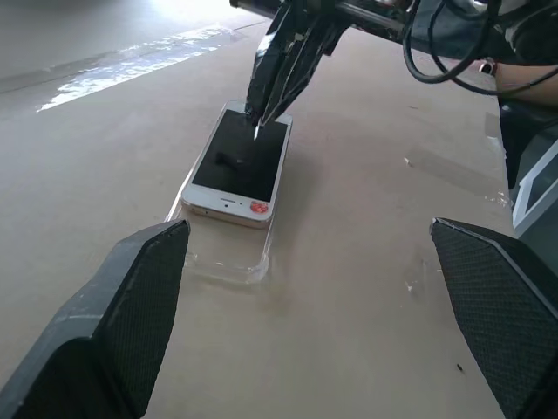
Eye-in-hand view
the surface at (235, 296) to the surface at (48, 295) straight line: 7.8 cm
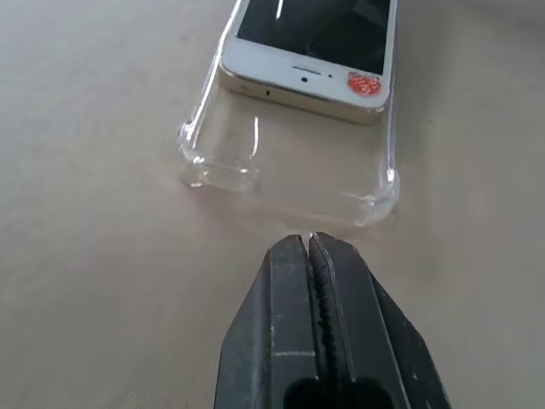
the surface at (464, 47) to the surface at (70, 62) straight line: 14.9 cm
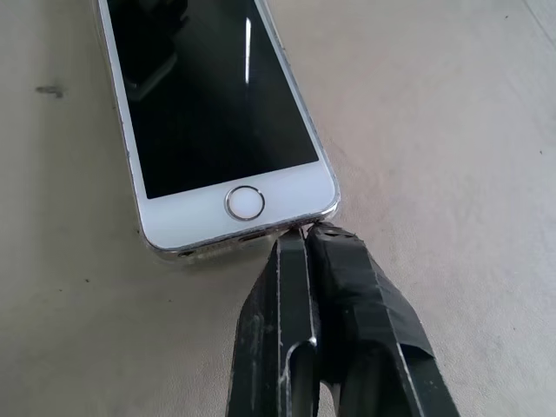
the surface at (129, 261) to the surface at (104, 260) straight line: 0.7 cm
